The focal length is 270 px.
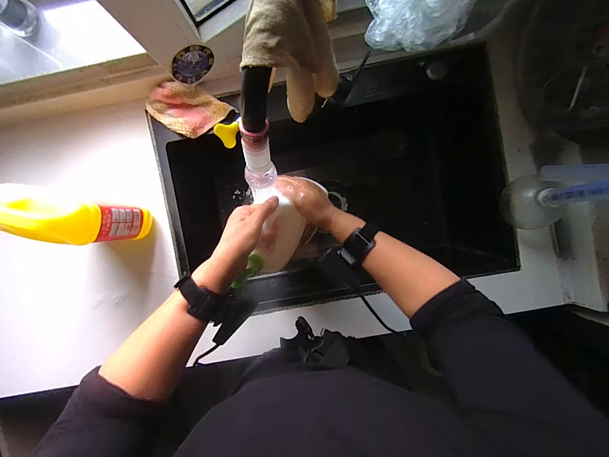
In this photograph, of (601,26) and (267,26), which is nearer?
(267,26)

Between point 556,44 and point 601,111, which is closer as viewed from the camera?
point 601,111

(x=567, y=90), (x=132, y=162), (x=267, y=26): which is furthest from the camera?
(x=132, y=162)

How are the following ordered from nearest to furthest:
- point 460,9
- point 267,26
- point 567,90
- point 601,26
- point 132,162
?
point 267,26 < point 460,9 < point 601,26 < point 567,90 < point 132,162

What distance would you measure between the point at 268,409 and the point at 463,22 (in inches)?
19.26

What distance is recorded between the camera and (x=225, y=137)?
0.870 feet

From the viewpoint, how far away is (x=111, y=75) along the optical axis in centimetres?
47.2

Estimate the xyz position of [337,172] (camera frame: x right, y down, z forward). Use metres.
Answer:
(0.093, -0.155, 0.736)

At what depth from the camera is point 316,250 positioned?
29.71 inches

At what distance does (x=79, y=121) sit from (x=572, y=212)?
0.995 metres

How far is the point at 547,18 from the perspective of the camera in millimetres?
439

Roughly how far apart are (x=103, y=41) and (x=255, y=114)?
542mm

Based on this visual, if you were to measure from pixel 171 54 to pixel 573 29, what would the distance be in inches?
23.55

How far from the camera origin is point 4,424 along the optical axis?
0.646m

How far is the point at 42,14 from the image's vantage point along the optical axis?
17.63 inches

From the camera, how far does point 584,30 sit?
1.295 ft

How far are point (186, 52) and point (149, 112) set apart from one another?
19.8 cm

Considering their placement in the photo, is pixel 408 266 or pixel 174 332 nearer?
pixel 174 332

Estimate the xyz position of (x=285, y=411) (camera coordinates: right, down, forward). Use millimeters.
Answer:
(-19, 175, 254)

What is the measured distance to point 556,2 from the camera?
0.423 meters

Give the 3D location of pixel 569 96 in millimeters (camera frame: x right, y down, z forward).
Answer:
(420, -209, 421)

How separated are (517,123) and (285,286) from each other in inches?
24.32

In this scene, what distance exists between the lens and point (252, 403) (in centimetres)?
27.3
